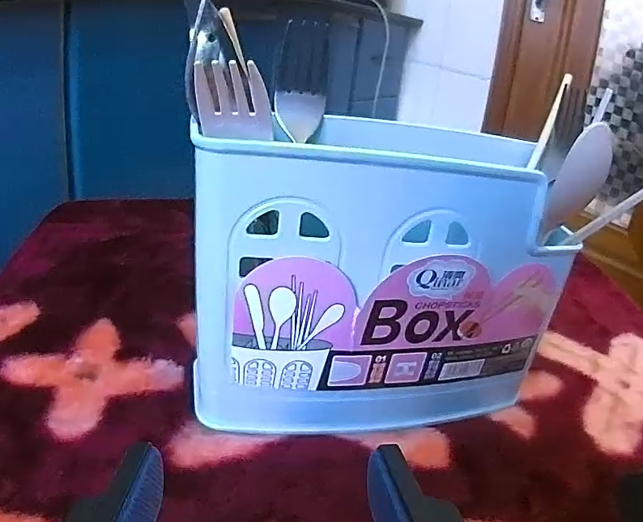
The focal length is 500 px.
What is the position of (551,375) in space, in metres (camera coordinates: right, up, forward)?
(0.159, -0.073, 0.310)

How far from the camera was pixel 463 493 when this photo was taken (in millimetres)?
210

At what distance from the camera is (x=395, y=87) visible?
1601mm

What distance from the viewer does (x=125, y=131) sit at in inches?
27.21

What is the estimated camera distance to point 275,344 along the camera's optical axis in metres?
0.217

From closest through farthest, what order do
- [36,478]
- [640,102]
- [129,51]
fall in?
[36,478] < [129,51] < [640,102]

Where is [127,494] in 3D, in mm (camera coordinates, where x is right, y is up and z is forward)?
(-37, -44, 83)

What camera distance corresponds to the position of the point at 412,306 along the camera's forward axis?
0.718 ft

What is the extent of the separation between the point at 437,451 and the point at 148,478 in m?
0.177

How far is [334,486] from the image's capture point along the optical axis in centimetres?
20.7

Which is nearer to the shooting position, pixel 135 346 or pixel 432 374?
pixel 432 374

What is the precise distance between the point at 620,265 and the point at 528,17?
0.864m

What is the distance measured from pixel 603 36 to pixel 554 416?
4.922ft

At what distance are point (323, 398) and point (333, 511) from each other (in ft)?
0.192

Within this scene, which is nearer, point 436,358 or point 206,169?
point 206,169

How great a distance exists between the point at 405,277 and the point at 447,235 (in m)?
0.025

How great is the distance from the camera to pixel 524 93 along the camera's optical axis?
1480mm

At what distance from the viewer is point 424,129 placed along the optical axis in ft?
0.845

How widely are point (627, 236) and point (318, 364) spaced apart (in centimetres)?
162.0

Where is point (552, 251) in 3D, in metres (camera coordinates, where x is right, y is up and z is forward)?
(0.115, 0.007, 0.230)

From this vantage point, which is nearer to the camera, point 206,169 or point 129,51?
point 206,169

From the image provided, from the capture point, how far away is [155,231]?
42.0 cm

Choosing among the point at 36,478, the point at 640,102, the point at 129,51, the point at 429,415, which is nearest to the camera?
the point at 36,478
